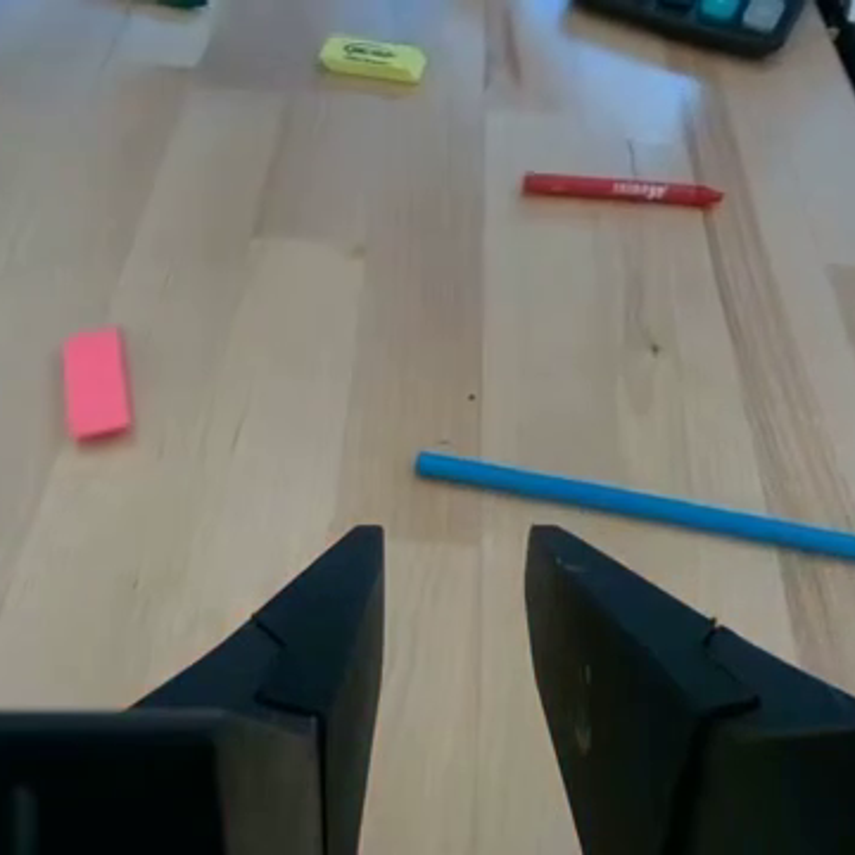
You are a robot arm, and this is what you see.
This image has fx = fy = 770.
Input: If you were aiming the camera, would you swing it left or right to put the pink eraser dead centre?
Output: Left
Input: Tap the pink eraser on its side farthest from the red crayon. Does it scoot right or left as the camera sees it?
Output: Right
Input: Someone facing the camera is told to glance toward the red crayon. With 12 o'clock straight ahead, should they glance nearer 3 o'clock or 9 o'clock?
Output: 9 o'clock
